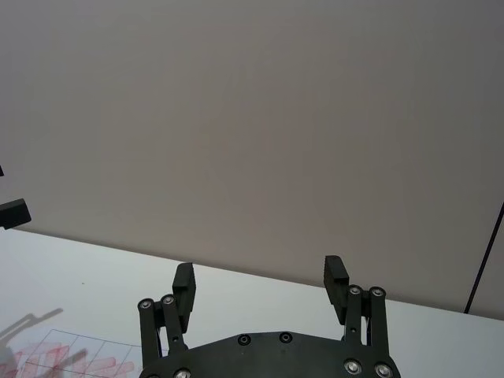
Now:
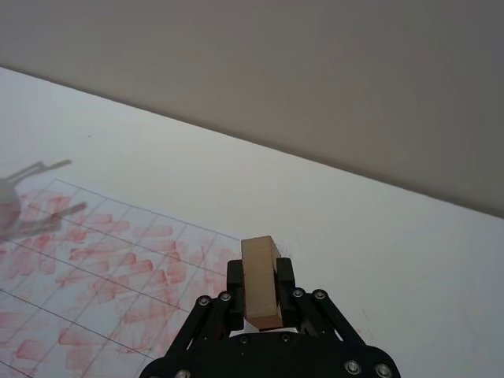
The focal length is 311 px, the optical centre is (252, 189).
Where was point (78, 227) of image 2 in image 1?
[82, 376]
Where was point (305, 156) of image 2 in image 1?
[276, 278]
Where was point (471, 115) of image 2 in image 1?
[390, 237]
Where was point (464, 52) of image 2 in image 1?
[374, 199]
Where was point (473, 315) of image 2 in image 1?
out of view
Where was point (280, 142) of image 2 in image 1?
[253, 268]
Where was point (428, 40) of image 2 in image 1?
[350, 193]
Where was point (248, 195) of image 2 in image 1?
[236, 320]
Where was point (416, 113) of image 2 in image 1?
[354, 239]
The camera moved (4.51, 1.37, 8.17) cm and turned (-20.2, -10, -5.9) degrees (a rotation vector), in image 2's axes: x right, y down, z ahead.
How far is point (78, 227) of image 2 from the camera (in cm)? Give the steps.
In image 1: (82, 376)
Lens distortion: small
With the camera's turn undone = (82, 376) rotated by (20.2, 10, 5.9) degrees = (152, 229)
Shift in x = 152 − 78 = 74 px
Pixels from centre = 152 − 252 = -100 px
Depth = (focal length × move right − pixels from centre × move ahead) ÷ shift = (311 × 4.51 − (-100) × 8.17) ÷ 74 = (1402.61 − (-817)) ÷ 74 = 2219.61 ÷ 74 = 30.0 cm
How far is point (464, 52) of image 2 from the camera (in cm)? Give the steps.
In image 1: (374, 199)
Lens distortion: small
With the camera's turn undone = (374, 199) rotated by (20.2, 10, 5.9) degrees = (454, 99)
Shift in y = 99 − 52 = 47 px
Pixels from centre = 99 − 189 = -90 px
Depth = (focal length × move down − pixels from centre × move ahead) ÷ shift = (311 × 1.37 − (-90) × 8.17) ÷ 47 = (426.07 − (-735.3)) ÷ 47 = 1161.37 ÷ 47 = 24.7 cm
